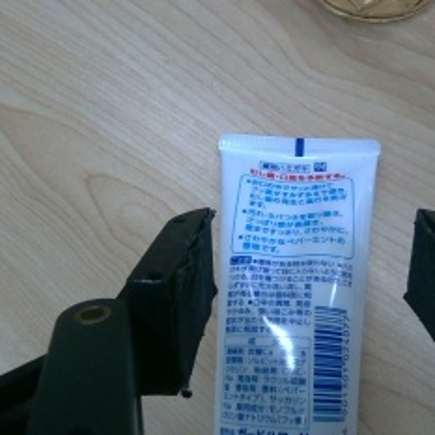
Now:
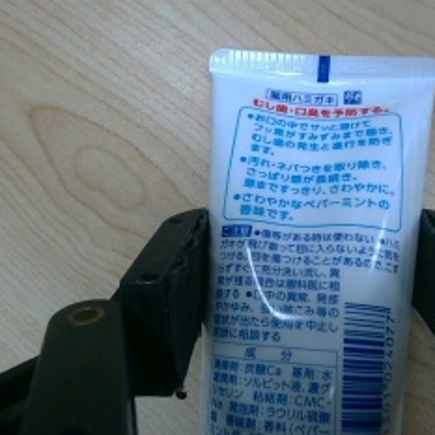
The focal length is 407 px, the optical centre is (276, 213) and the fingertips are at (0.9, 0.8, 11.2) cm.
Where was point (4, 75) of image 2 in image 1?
[68, 153]
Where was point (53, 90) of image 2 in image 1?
[104, 163]
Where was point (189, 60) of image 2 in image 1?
[204, 141]
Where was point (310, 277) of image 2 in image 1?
[291, 289]
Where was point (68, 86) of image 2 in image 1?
[115, 160]
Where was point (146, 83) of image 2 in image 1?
[172, 157]
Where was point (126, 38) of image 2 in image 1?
[157, 126]
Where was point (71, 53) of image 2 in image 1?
[118, 136]
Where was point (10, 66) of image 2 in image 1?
[73, 146]
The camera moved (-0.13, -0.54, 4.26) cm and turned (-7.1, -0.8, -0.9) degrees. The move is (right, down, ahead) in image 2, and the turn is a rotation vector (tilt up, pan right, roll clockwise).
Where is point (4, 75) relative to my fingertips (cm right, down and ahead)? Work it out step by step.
Match in image 1: (68, 153)
Lens distortion: small
Corrected for the turn = (68, 153) rotated by (7.1, 0.8, 0.9) degrees = (71, 98)
Parallax in x = 71 - 4 = 67 px
Pixels from centre = 71 - 276 = -205 px
Depth = (focal length × move right - pixels from centre × move ahead) / parallax = (407 × (-0.13) - (-205) × 4.26) / 67 = (-52.91 - (-873.3)) / 67 = 820.39 / 67 = 12.2 cm
Right of the camera ≈ -8.3 cm
Down from the camera ≈ -4.2 cm
From the fingertips = (right, down, depth) - fingertips = (-8.3, -4.2, 12.2) - (0.9, 0.8, 11.2) = (-9.2, -5.0, 1.0) cm
Is that point where the fingertips would close? no
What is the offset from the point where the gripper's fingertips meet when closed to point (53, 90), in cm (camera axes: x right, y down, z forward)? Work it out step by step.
Match in image 1: (104, 163)
Lens distortion: small
Corrected for the turn = (104, 163) rotated by (7.1, 0.8, 0.9) degrees = (108, 108)
Parallax in x = 108 - 53 = 55 px
Pixels from centre = 108 - 276 = -168 px
Depth = (focal length × move right - pixels from centre × move ahead) / parallax = (407 × (-0.13) - (-168) × 4.26) / 55 = (-52.91 - (-715.68)) / 55 = 662.77 / 55 = 12.1 cm
Right of the camera = (x - centre x) × depth / focal length = (53 - 276) × 12.1 / 407 = -6.6 cm
Down from the camera = (y - centre y) × depth / focal length = (90 - 213) × 12.1 / 407 = -3.7 cm
From the fingertips = (right, down, depth) - fingertips = (-6.6, -3.7, 12.1) - (0.9, 0.8, 11.2) = (-7.5, -4.5, 0.9) cm
Is that point where the fingertips would close? no
